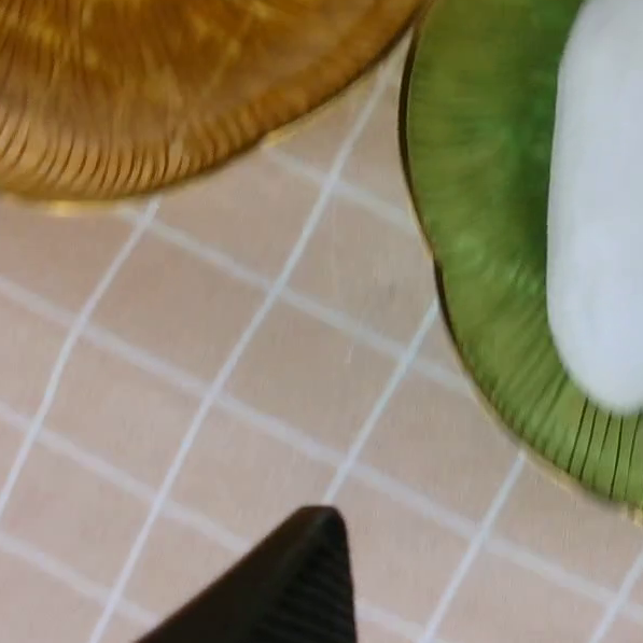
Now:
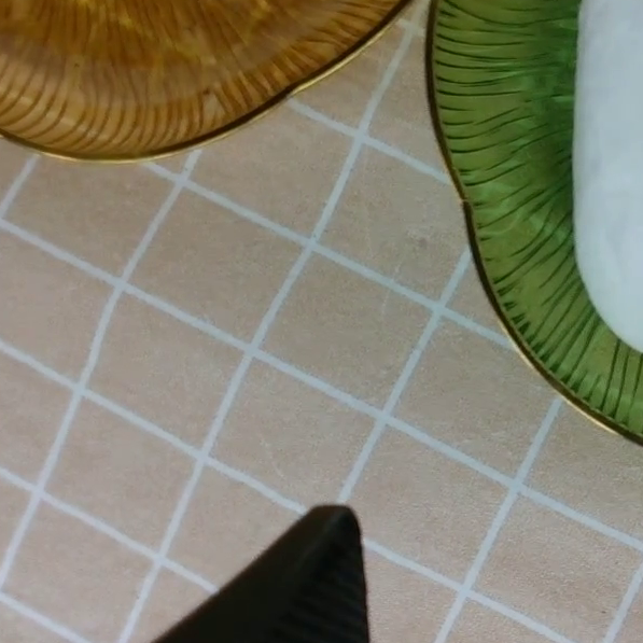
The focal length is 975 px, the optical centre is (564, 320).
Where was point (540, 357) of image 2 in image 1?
[507, 409]
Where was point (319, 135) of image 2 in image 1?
[288, 181]
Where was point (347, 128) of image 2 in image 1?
[317, 175]
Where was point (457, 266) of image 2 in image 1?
[425, 316]
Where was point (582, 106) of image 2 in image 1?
[558, 167]
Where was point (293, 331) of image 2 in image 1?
[255, 376]
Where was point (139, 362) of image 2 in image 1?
[97, 404]
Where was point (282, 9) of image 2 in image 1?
[254, 54]
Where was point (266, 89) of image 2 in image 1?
[235, 136]
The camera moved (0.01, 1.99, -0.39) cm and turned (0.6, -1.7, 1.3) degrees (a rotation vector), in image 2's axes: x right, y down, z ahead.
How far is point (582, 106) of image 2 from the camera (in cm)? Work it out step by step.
In image 1: (558, 167)
Lens distortion: small
Corrected for the turn = (558, 167) rotated by (-0.6, 1.7, -1.3) degrees = (584, 177)
Disparity in y = 177 - 106 = 71 px
Pixels from centre = 177 - 320 = -143 px
Depth = (focal length * move down - pixels from centre * move ahead) / disparity = (975 * 1.99 - (-143) * (-0.39)) / 71 = (1940.25 - 55.77) / 71 = 1884.48 / 71 = 26.5 cm
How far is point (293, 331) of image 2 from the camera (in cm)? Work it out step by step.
In image 1: (255, 376)
Lens distortion: small
Corrected for the turn = (255, 376) rotated by (-0.6, 1.7, -1.3) degrees = (288, 392)
Disparity in y = 392 - 331 = 61 px
Pixels from centre = 392 - 320 = 72 px
Depth = (focal length * move down - pixels from centre * move ahead) / disparity = (975 * 1.99 - 72 * (-0.39)) / 61 = (1940.25 - (-28.08)) / 61 = 1968.33 / 61 = 32.3 cm
